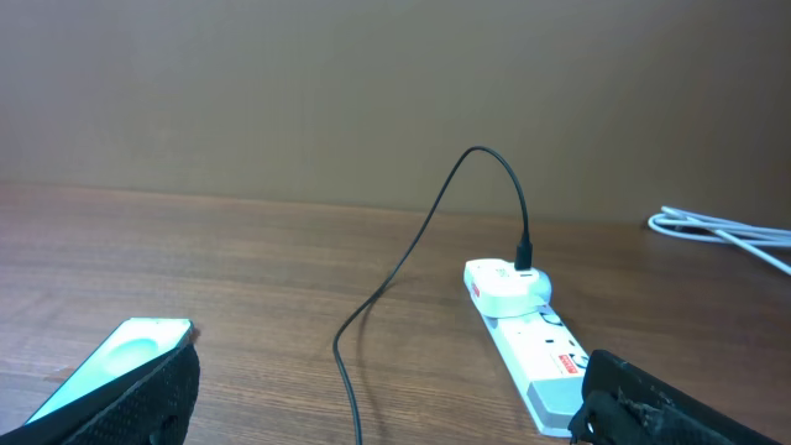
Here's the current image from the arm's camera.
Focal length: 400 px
**Question:** What is the depth value of the phone @ [143, 338]? Tell me briefly.
**Answer:** I'd estimate 35.3 centimeters.

**Question:** How far left or right should I steer the arm to line up with the phone @ [143, 338]? Tell me briefly.
**Answer:** Approximately 22.1 centimeters left.

